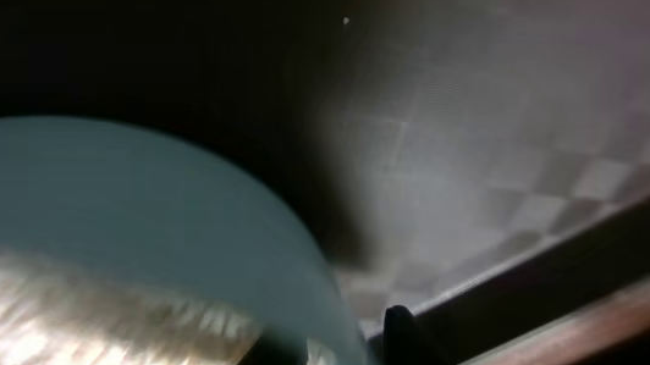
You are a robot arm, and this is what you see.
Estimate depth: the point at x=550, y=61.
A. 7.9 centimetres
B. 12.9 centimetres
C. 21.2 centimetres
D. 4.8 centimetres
A
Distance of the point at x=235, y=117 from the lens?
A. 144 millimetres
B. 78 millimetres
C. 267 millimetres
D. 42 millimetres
B
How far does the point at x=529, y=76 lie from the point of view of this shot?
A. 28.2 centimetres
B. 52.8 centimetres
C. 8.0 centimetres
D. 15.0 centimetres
C
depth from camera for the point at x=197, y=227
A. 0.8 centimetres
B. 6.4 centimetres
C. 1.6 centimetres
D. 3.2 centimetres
B
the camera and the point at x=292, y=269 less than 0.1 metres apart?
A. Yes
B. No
A
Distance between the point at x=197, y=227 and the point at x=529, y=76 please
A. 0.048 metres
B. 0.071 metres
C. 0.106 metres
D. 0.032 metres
B
